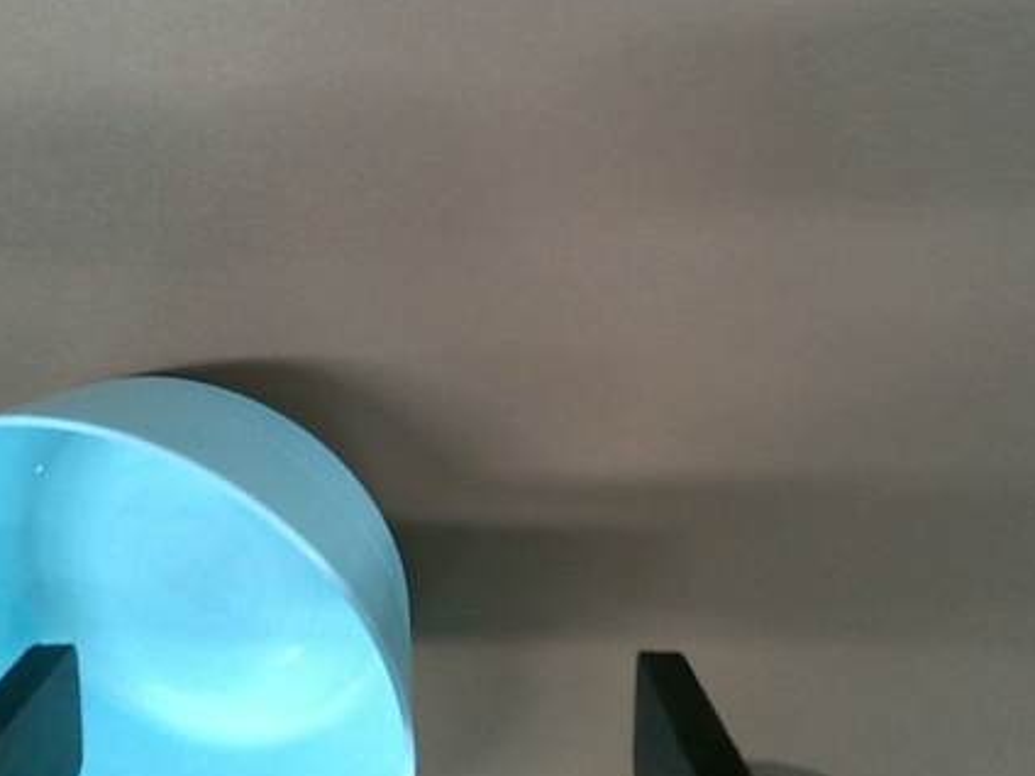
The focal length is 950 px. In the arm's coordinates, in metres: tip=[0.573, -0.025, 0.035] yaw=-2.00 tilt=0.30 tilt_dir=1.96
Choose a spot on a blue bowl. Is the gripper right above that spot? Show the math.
Blue bowl: at (130, 567)
Going straight down, the gripper lands at: (397, 591)
Offset right in the picture ≈ -0.067 m
Offset up in the picture ≈ -0.012 m (measured parallel to the ground, though from here the point appears above the landing spot)
Picture right, in the arm's axes = (cos(yaw), sin(yaw)) = (cos(-2.00), sin(-2.00)) = (-0.416, -0.909)
Picture up, in the arm's axes = (-sin(yaw), cos(yaw)) = (0.909, -0.416)
Move = offset right × picture right + offset up × picture up = -0.067 × (-0.416, -0.909) + (-0.012) × (0.909, -0.416) = (0.017, 0.066) m
Goal = tip + move = (0.573, -0.025) + (0.017, 0.066) = (0.590, 0.041) m
Distance to move = √(0.017² + 0.066²) = 0.068 m
Lined up (within 0.02 m)? 0.068 ≥ 0.02, so no
